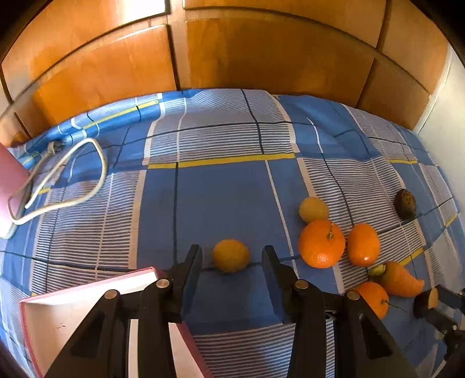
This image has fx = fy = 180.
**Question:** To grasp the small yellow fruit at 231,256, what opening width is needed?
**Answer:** 2.7 centimetres

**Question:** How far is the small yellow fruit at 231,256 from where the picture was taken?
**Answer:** 12.2 centimetres

